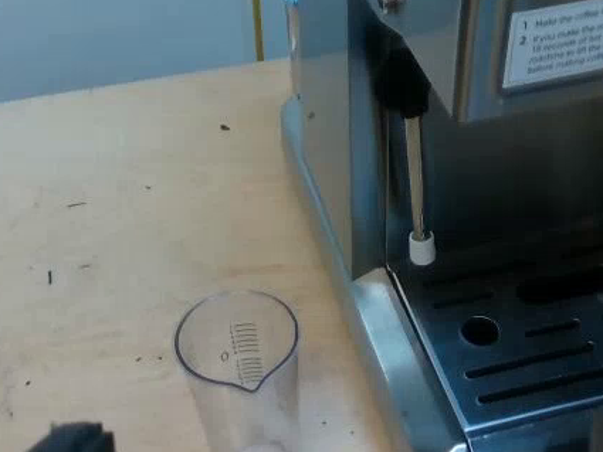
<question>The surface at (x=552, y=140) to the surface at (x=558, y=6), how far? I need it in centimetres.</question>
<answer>about 19.2 centimetres</answer>
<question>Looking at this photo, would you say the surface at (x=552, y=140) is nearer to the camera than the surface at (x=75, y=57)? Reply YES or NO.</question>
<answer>YES</answer>
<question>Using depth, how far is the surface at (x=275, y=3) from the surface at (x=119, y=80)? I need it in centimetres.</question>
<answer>about 22.3 centimetres</answer>
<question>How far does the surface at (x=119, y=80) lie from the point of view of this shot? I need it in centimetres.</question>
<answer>about 113.5 centimetres</answer>
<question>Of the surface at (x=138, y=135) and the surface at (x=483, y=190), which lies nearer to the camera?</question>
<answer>the surface at (x=483, y=190)</answer>
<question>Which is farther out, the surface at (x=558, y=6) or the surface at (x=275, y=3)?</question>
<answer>the surface at (x=275, y=3)</answer>
